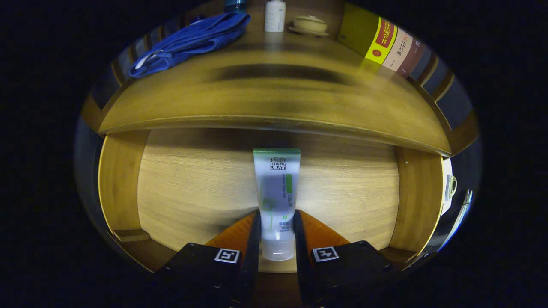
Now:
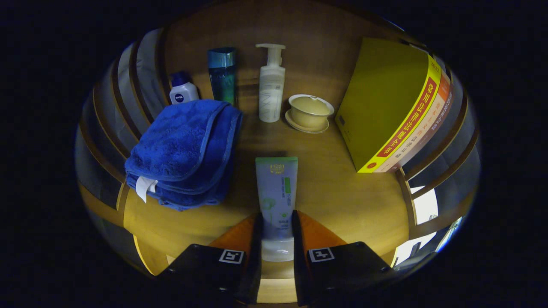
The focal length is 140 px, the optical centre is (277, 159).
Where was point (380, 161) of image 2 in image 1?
[384, 51]
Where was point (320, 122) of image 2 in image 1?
[321, 28]
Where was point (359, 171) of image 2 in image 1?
[366, 56]
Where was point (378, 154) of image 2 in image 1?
[376, 40]
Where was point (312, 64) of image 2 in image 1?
out of view
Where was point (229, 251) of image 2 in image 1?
on the gripper
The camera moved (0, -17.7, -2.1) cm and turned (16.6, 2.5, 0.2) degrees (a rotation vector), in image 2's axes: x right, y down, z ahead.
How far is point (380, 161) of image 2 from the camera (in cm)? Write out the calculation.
Match in image 1: (384, 51)
Lens distortion: too large to triangulate
Estimated depth ≈ 18.8 cm
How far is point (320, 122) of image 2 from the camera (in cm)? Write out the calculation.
Match in image 1: (321, 28)
Lens distortion: too large to triangulate
Estimated depth ≈ 23.9 cm
